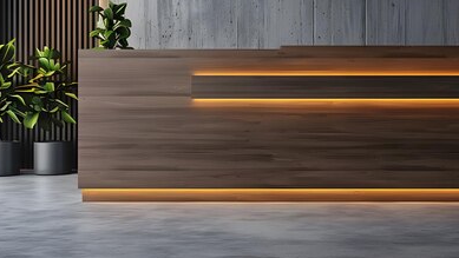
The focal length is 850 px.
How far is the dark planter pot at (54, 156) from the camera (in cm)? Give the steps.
Edge pixels: (33, 158), (71, 158)
Physical size ≈ 33.5 cm
Apparent size = 71 − 33 = 38 px
Distance from the camera = focal length × physical size ÷ apparent size = 850 × 33.5 ÷ 38 = 749.3 cm
